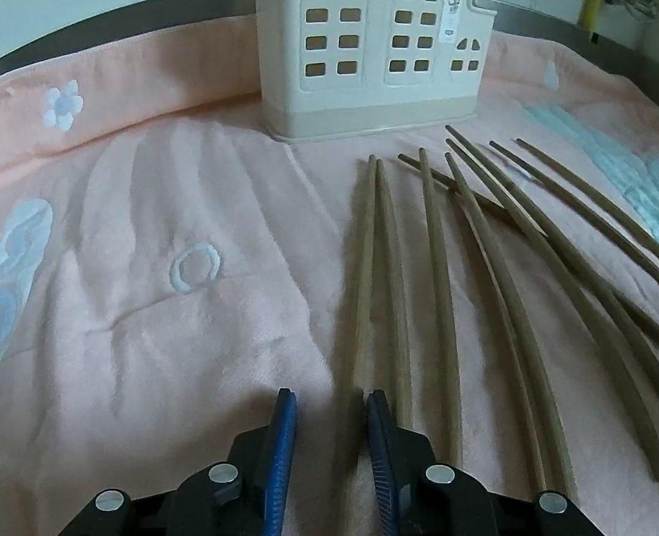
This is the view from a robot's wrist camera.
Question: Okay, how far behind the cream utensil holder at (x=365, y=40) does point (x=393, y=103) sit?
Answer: About 1.7 inches.

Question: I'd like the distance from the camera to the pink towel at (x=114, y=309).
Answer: About 5.9 inches.

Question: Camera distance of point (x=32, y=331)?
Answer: About 5.5 inches.

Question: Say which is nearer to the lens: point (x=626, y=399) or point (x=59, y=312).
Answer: Point (x=626, y=399).

